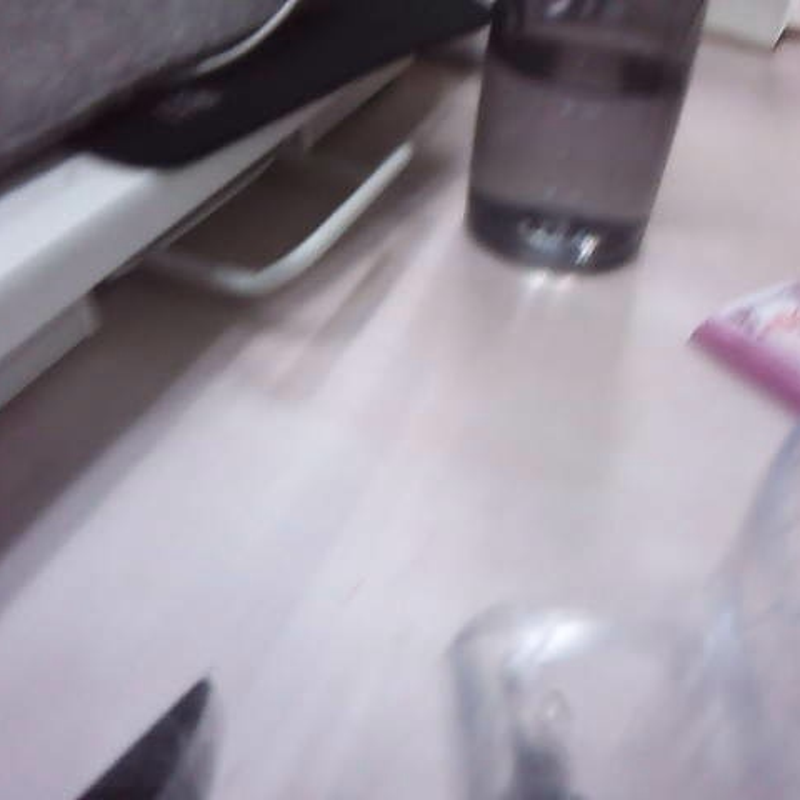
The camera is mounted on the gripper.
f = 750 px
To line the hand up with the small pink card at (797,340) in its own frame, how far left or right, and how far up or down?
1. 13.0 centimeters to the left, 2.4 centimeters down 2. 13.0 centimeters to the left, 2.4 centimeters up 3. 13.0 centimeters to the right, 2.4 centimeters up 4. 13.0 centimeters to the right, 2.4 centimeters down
4. 13.0 centimeters to the right, 2.4 centimeters down
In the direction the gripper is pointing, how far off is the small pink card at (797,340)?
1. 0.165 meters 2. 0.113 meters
1. 0.165 meters
